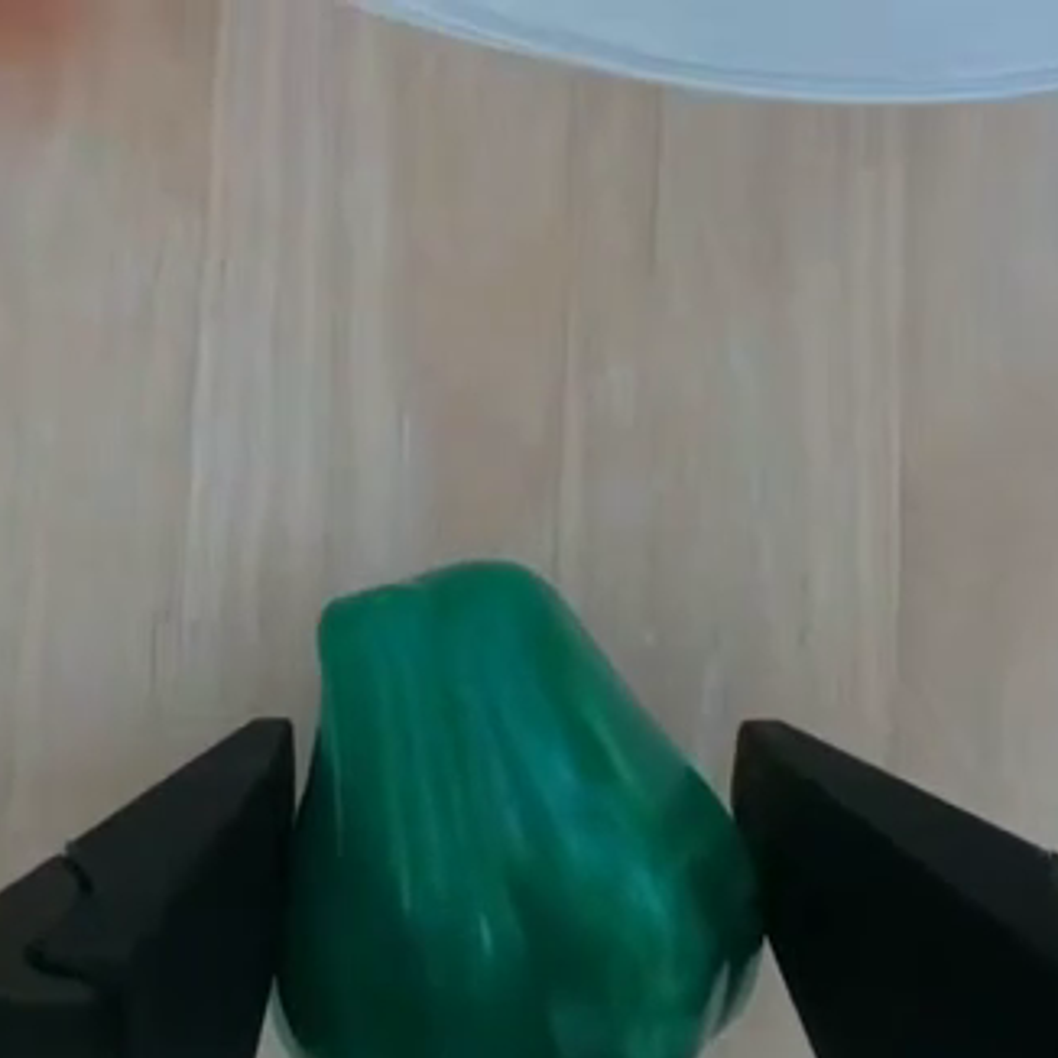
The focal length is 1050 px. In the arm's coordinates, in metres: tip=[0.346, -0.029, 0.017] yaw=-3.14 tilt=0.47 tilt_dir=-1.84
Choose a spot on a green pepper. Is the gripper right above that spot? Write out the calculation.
Green pepper: at (524, 942)
Spot straight below the gripper: (531, 778)
Gap right in the picture ≈ -0.006 m
Gap up in the picture ≈ -0.012 m
Picture right, in the arm's axes = (cos(yaw), sin(yaw)) = (cos(-3.14), sin(-3.14)) = (-1.000, -0.002)
Picture up, in the arm's axes = (-sin(yaw), cos(yaw)) = (0.002, -1.000)
Move = gap right · picture right + gap up · picture up = -0.006 · (-1.000, -0.002) + (-0.012) · (0.002, -1.000) = (0.006, 0.012) m
Goal = tip + move = (0.346, -0.029) + (0.006, 0.012) = (0.352, -0.017) m
Length of the move = √(0.006² + 0.012²) = 0.013 m
Lined up (within 0.02 m)? 0.013 < 0.02, so yes
